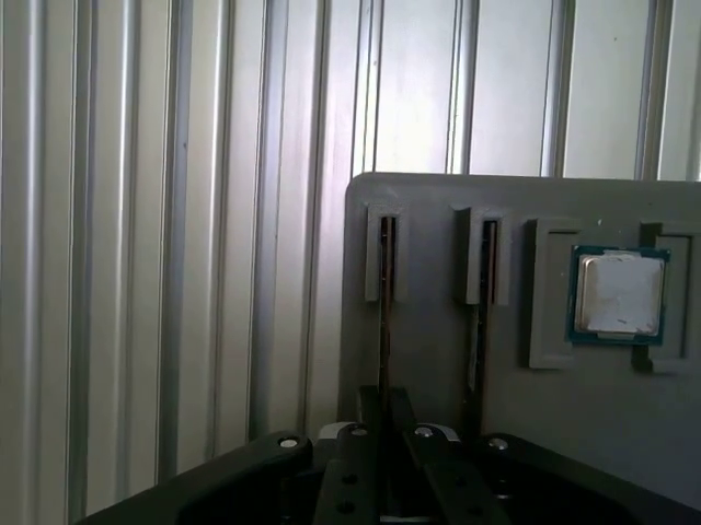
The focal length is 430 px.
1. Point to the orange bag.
I can't answer that: there isn't an orange bag in the photo.
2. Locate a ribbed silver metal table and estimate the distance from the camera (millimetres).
(165, 219), 184 millimeters
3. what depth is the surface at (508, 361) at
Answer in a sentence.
The camera is 175 millimeters from the surface at (508, 361).
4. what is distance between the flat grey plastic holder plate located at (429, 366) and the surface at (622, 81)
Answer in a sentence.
The distance is about 142 millimeters.
